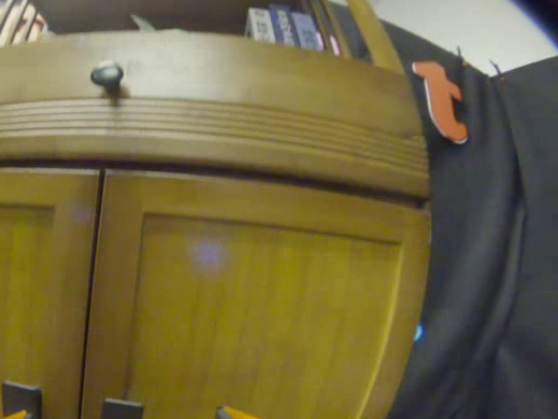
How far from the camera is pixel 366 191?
27.0cm

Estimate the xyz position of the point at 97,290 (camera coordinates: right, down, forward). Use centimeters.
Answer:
(-11.8, 6.0, 19.6)

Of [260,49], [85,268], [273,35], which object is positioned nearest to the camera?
[85,268]

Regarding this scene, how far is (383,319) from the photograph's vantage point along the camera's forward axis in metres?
0.255

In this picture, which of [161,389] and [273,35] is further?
[273,35]

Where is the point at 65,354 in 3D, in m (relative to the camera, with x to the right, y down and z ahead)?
(-0.141, 0.114, 0.181)

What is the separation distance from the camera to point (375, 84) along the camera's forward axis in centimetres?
29.6

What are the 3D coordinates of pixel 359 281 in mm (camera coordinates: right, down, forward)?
(64, 56, 253)

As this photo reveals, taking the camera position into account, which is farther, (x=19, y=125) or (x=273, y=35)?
(x=273, y=35)

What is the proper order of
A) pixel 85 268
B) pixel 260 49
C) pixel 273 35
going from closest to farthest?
pixel 85 268
pixel 260 49
pixel 273 35

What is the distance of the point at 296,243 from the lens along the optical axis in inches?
9.51

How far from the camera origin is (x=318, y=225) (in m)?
0.247

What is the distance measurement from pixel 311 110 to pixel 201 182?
11.2cm

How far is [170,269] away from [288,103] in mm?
167

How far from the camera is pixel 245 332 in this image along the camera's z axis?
0.731 ft

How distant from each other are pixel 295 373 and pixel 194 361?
0.077 m

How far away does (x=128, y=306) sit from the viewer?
0.201 metres

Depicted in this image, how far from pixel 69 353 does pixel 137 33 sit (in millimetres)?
297

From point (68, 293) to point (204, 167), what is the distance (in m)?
0.138

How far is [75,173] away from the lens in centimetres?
20.3

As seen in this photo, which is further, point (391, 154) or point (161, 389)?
point (391, 154)

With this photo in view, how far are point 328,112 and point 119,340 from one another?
249 millimetres

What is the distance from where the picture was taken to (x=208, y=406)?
20.8 cm
